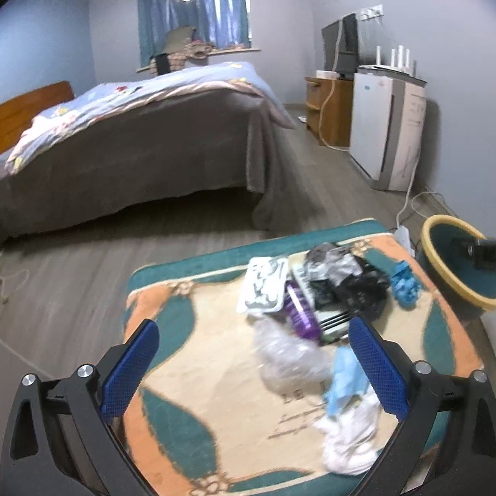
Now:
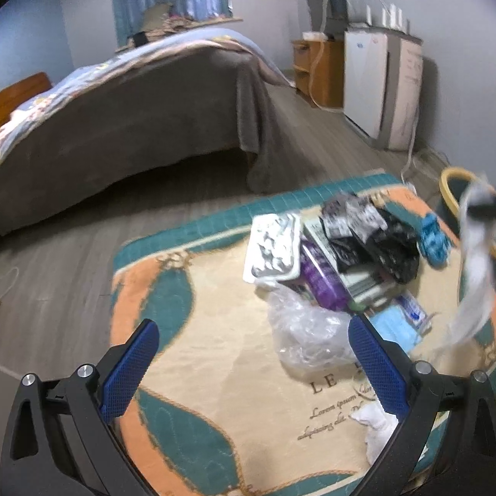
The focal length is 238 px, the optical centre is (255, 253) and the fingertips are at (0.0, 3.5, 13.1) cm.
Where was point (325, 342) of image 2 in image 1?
[295, 362]
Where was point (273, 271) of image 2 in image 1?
[261, 304]
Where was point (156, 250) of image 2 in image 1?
[167, 277]
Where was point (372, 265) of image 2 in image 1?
[342, 305]
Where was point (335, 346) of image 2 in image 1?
[303, 366]
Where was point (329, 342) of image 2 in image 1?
[298, 362]
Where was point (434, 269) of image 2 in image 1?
[403, 309]
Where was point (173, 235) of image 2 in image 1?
[182, 267]
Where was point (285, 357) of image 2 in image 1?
[262, 371]
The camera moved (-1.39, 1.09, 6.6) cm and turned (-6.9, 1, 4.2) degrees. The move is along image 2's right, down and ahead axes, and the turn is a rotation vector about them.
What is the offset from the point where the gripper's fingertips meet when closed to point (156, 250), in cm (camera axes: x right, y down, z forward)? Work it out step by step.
Match in image 1: (167, 277)
Lens distortion: small
With the camera's turn undone = (167, 277) rotated by (6.9, -1, -4.2) degrees = (164, 255)
Parallax in x = 164 − 156 = 8 px, too small to triangulate
Depth by eye ≈ 31.2 cm
Right of the camera ≈ -13.9 cm
Down from the camera ≈ -0.5 cm
Offset = (right, down, depth) − fingertips = (-13.9, -0.5, 31.2) − (0.0, 3.5, 13.1) = (-13.9, -4.0, 18.1) cm
Between the fingers? no
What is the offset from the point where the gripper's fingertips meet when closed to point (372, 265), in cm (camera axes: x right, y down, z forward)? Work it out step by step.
Match in image 1: (342, 305)
Lens distortion: noticeable, but triangulation still works here
With the camera's turn undone = (342, 305) rotated by (6.9, -1, -4.2) degrees = (338, 269)
Parallax in x = 338 − 372 = -34 px
Pixels from centre = 338 − 255 = 83 px
Depth = (focal length × move right − pixels from centre × move ahead) ÷ parallax = (238 × (-1.39) − 83 × 6.6) ÷ (-34) = (-330.82 − 547.8) ÷ (-34) = -878.62 ÷ (-34) = 25.8 cm
Right of the camera ≈ 13.8 cm
Down from the camera ≈ 1.4 cm
Offset = (right, down, depth) − fingertips = (13.8, 1.4, 25.8) − (0.0, 3.5, 13.1) = (13.8, -2.1, 12.7) cm
Between the fingers? no
